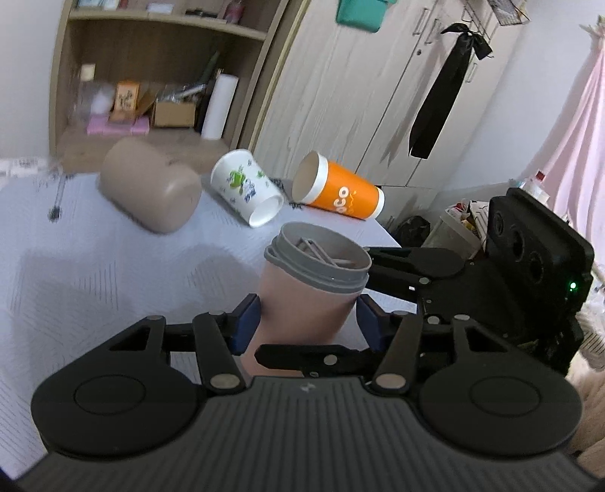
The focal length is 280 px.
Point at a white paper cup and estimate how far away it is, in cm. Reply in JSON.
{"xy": [238, 178], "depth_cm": 32.4}
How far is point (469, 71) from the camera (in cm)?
85.5
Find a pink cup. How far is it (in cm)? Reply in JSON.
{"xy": [314, 277], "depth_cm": 13.8}
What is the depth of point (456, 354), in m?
0.070
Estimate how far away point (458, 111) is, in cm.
100.9
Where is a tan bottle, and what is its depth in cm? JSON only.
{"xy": [160, 193], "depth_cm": 23.8}
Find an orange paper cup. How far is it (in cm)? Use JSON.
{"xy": [322, 183], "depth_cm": 39.3}
